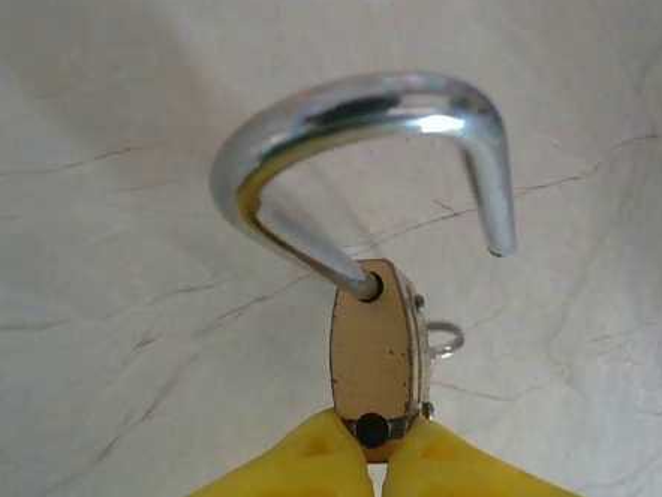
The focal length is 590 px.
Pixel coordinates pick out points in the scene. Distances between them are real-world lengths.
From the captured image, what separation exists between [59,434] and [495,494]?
67mm

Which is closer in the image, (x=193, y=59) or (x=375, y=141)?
(x=193, y=59)

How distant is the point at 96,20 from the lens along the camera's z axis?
0.10 m

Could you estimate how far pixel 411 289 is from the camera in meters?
0.10

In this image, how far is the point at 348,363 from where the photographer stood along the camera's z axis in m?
0.10

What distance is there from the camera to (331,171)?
0.12 metres

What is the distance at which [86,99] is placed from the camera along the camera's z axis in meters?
0.10

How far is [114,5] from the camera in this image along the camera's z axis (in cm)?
10.1

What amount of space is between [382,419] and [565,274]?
0.09 m

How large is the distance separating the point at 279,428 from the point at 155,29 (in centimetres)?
7.7

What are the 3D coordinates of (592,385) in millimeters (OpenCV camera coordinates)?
(76, 40, 165)

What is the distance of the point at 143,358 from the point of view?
0.335 ft

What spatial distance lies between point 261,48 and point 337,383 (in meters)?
0.07

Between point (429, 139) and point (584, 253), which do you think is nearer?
point (429, 139)

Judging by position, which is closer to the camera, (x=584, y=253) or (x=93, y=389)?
(x=93, y=389)

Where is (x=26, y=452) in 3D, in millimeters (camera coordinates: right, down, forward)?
(-46, 31, 93)

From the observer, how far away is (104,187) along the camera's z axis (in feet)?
0.33
